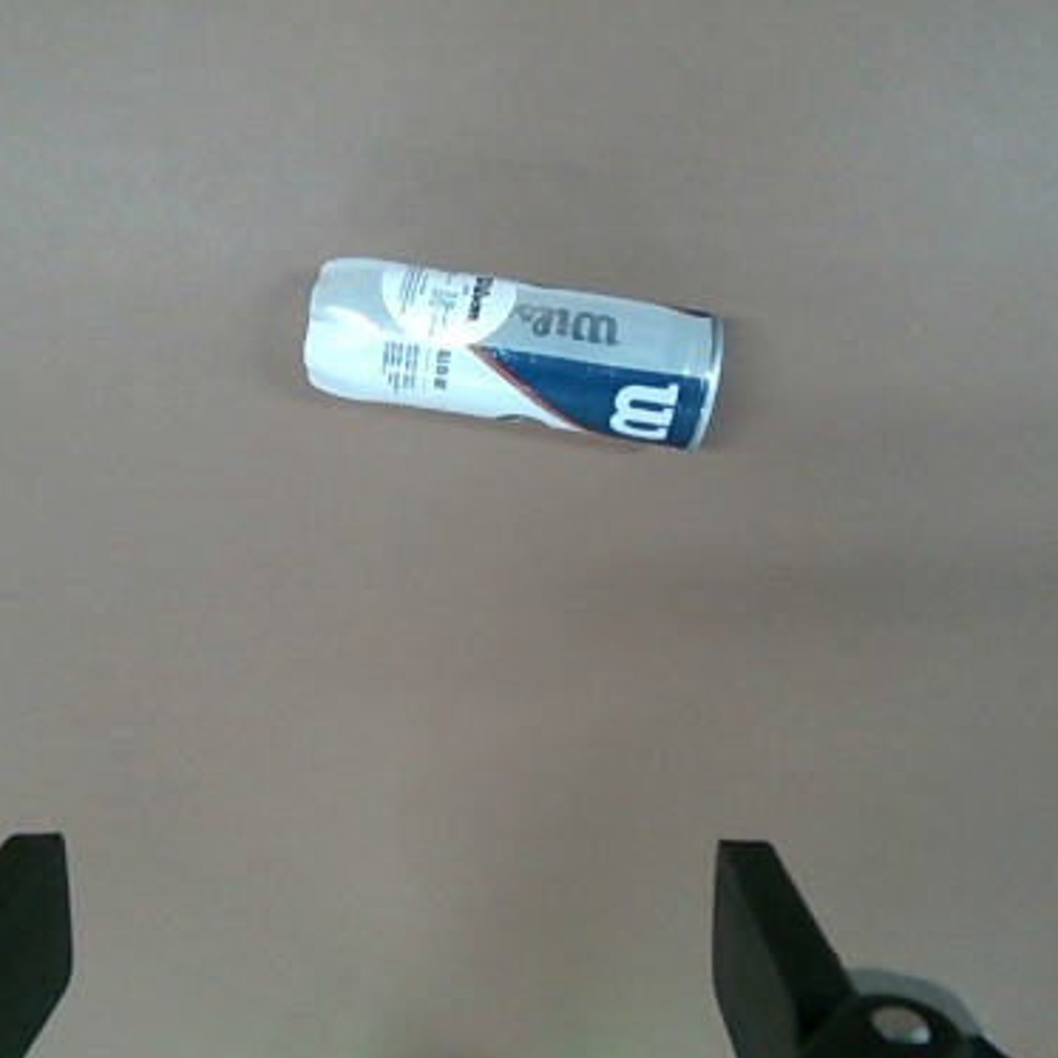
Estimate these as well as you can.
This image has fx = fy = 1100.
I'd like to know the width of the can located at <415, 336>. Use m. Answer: 0.071 m
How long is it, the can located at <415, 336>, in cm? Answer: 20.7 cm
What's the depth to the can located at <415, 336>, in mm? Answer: 556 mm
